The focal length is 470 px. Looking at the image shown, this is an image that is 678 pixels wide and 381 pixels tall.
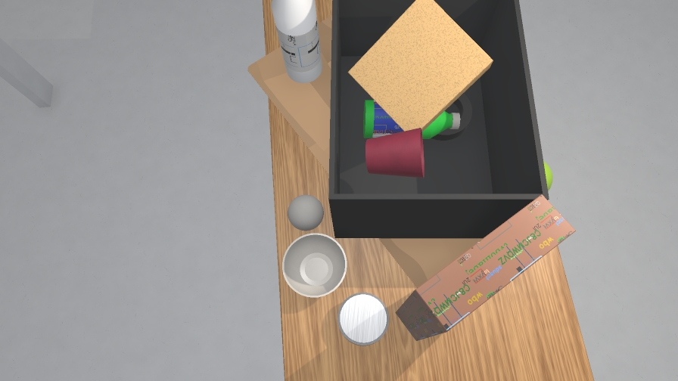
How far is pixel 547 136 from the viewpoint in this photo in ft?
5.785

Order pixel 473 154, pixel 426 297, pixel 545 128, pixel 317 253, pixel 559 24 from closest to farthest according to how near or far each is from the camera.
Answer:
pixel 426 297 → pixel 317 253 → pixel 473 154 → pixel 545 128 → pixel 559 24

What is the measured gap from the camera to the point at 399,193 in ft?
2.858

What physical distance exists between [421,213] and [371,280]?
0.606 ft

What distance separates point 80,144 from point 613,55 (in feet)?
7.043

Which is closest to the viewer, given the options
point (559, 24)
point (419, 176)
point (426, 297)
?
point (426, 297)

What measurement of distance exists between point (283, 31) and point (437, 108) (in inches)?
12.18

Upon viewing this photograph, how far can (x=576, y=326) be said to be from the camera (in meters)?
0.784

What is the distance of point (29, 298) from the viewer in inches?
63.69

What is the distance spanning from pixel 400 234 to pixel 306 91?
1.181ft

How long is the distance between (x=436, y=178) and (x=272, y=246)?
908 millimetres

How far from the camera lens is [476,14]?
0.857 metres

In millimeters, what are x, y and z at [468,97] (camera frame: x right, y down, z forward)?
(261, -188, 936)

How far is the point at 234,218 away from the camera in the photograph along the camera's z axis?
1.693 m

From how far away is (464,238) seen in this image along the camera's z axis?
0.841m

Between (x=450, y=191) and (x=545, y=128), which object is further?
(x=545, y=128)

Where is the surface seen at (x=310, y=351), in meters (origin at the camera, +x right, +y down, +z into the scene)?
(-0.048, 0.272, 0.784)

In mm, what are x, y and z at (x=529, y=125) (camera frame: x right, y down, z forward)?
(279, -95, 683)

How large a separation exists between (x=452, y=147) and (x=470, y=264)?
400 mm

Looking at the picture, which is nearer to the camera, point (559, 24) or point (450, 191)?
point (450, 191)

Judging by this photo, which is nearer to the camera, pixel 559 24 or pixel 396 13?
pixel 396 13

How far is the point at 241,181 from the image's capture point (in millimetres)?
1741

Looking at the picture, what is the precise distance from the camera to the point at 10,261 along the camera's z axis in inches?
65.53
